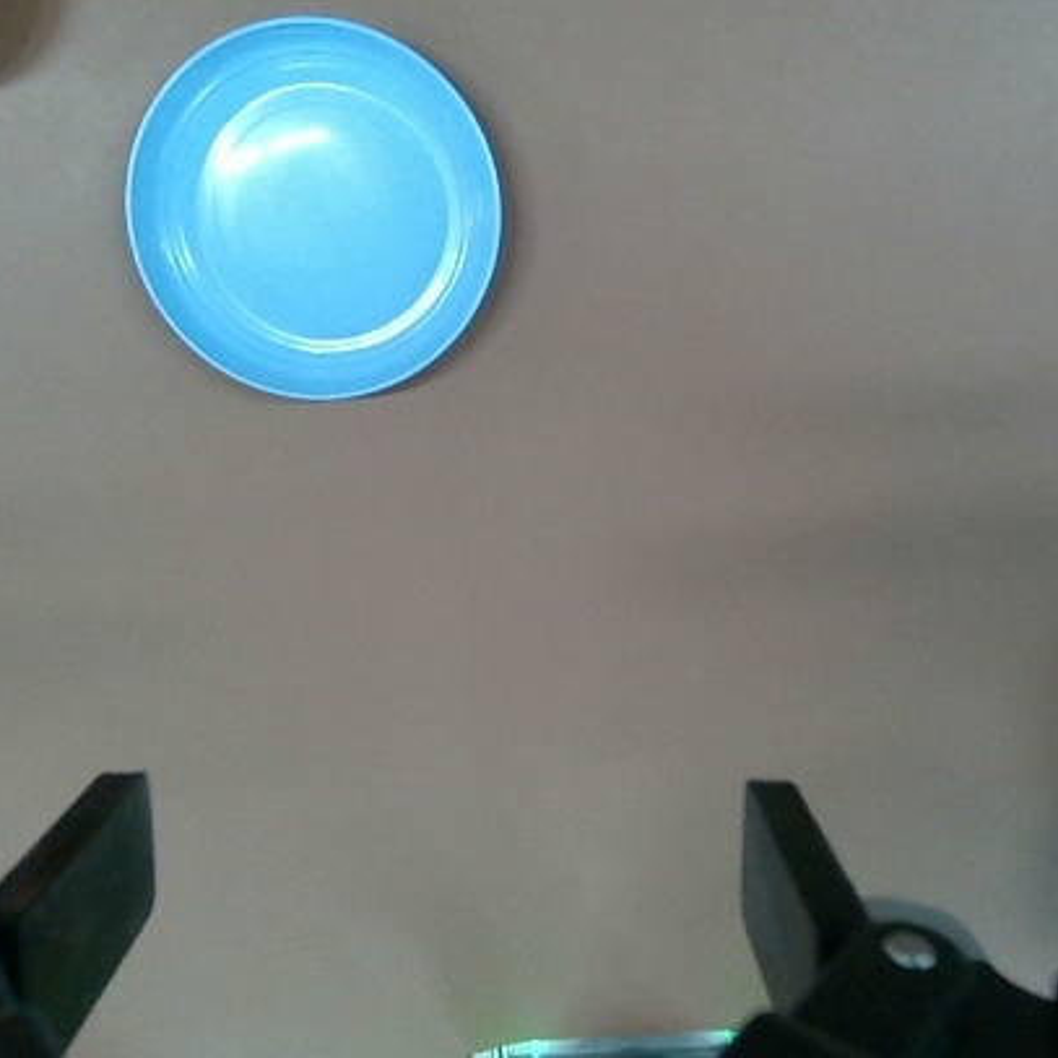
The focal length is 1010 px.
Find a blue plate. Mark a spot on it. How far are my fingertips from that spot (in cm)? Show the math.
Where the fingertips would meet: at (457, 804), depth: about 16.4 cm
Blue plate: at (313, 188), depth: about 54.7 cm
Ahead = object depth - fingertip depth = 54.7 - 16.4 = 38.3 cm
Right of the fingertips: about -10.4 cm
Down from the fingertips: about -19.6 cm
Straight-line distance = sqrt(ahead^2 + right^2 + down^2) = sqrt(38.3^2 + (-10.4)^2 + (-19.6)^2) = 44.3 cm
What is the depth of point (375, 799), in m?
0.638
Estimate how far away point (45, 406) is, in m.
0.582
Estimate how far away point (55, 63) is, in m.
0.538
